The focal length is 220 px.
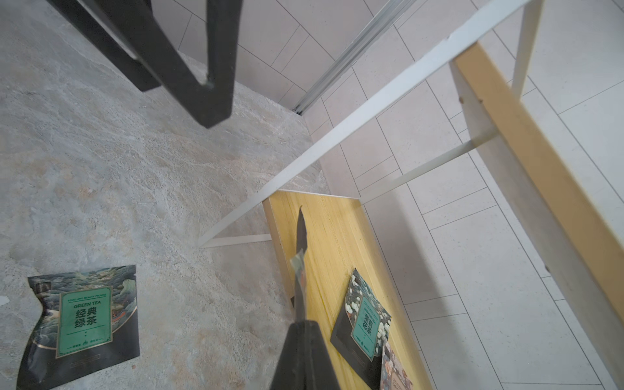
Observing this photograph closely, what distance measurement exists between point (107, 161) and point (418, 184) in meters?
0.584

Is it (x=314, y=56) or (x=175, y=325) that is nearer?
(x=175, y=325)

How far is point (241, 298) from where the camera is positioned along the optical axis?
0.329 metres

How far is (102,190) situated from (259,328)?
267 mm

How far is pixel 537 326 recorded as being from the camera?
0.390 m

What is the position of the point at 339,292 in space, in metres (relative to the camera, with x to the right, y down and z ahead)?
(0.040, 0.087, 0.234)

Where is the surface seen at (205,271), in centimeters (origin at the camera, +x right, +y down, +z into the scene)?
(-13.6, 8.5, 30.9)

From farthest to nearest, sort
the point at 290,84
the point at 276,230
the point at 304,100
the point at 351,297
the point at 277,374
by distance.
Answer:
the point at 304,100, the point at 290,84, the point at 351,297, the point at 276,230, the point at 277,374

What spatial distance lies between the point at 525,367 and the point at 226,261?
56.6cm

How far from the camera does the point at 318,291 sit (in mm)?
212

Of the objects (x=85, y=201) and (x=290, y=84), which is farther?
(x=290, y=84)

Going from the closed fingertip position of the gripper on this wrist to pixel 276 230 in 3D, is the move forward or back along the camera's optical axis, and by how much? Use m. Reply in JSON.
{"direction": "forward", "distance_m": 0.114}

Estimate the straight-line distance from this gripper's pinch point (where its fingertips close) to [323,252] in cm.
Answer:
14.9

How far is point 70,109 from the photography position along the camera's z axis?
0.907 ft

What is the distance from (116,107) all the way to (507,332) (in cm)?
76.0

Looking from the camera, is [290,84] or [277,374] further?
[290,84]

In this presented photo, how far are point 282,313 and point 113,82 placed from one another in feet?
1.407

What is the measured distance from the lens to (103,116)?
0.301 m

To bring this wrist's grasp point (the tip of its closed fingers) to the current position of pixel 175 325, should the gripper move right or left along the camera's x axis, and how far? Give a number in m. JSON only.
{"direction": "left", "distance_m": 0.150}

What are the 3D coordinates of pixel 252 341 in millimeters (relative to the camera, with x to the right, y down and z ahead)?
(-72, 179, 313)

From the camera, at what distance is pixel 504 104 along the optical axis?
0.103 meters

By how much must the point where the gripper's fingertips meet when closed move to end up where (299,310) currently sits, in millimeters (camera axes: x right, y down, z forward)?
(-2, -7, 2)

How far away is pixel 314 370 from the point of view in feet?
0.215

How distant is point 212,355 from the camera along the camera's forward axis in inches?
10.70

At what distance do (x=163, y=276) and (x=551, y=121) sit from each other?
66.6 centimetres

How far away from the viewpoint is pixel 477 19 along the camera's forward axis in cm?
10.6

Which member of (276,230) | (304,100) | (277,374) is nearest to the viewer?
(277,374)
